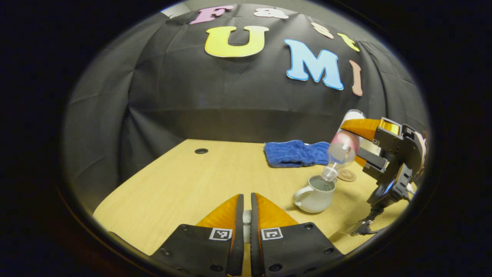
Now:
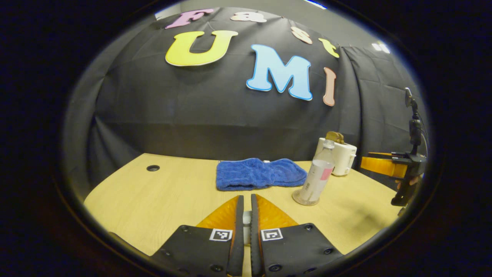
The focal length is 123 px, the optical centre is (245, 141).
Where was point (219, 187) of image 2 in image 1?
[272, 164]
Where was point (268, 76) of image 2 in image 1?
[304, 67]
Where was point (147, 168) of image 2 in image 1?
[195, 151]
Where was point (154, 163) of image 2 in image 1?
[201, 146]
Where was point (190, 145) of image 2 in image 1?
[238, 129]
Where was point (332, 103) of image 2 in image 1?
[360, 93]
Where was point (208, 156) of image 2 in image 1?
[251, 139]
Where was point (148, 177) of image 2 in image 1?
[198, 159]
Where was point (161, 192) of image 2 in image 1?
[215, 169]
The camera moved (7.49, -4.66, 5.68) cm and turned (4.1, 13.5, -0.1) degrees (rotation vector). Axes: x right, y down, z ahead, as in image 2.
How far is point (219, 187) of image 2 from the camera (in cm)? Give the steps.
Match in image 1: (272, 164)
Lens distortion: too large to triangulate
Estimated depth ≈ 35.2 cm
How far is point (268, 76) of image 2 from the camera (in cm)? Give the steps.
Match in image 1: (304, 67)
Lens distortion: too large to triangulate
Estimated depth ≈ 52.5 cm
